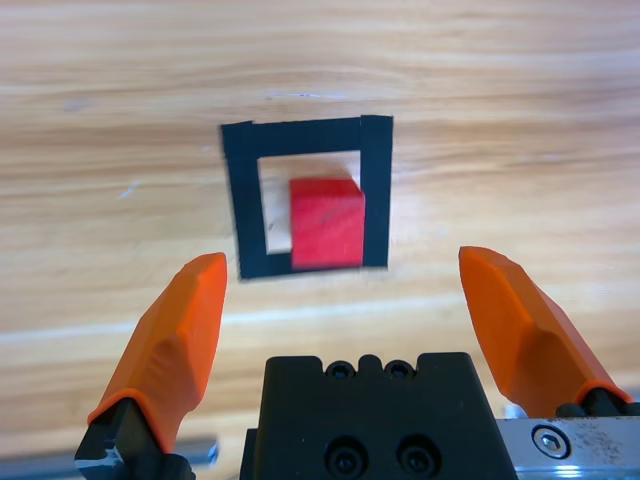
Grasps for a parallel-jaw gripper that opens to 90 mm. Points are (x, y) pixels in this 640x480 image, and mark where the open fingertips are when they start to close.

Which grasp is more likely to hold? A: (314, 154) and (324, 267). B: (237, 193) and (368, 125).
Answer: A

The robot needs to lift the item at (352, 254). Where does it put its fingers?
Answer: [[272, 215], [372, 211]]

